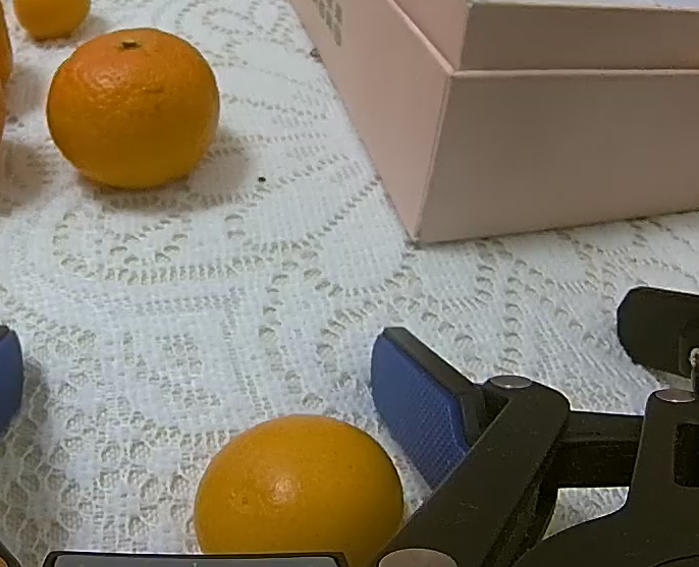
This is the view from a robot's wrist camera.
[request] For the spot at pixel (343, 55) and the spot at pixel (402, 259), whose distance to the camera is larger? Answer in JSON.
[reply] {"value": "spot at pixel (343, 55)"}
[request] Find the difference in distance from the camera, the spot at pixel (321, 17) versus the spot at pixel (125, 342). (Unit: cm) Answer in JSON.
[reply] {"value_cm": 8.9}
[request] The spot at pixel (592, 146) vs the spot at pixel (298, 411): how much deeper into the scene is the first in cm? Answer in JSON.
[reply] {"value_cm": 2.9}
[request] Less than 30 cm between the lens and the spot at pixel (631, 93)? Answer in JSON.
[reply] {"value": true}
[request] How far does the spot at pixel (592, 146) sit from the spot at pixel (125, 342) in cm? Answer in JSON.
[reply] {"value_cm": 12.3}
